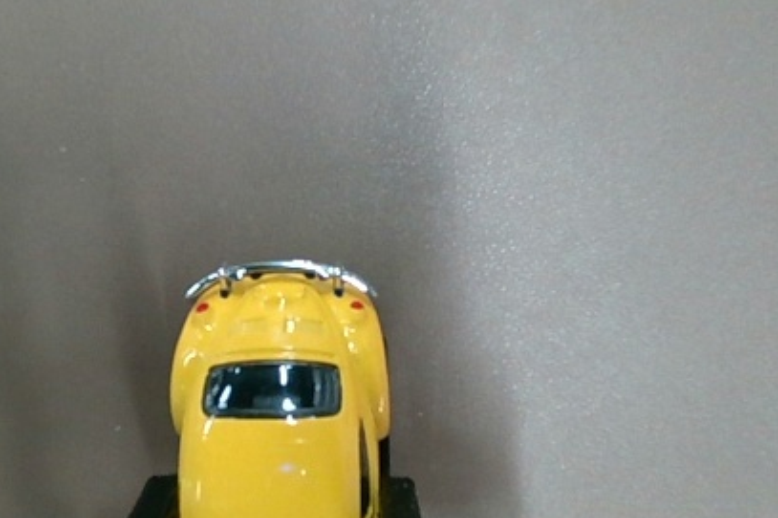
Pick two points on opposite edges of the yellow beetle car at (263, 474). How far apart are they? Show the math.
Actual span ≈ 3.7 cm
Edge pixels: (180, 474), (379, 474)
Span in pixels = 379 - 180 = 199 px
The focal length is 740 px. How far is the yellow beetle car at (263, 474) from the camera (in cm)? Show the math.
Distance = focal length * actual span / span in pixels = 740 * 3.7 / 199 = 13.8 cm
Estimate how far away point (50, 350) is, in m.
0.171
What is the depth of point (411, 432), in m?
0.169
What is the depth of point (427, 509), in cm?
17.0
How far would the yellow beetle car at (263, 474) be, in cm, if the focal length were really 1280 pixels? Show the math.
Distance = focal length * actual span / span in pixels = 1280 * 3.7 / 199 = 23.8 cm
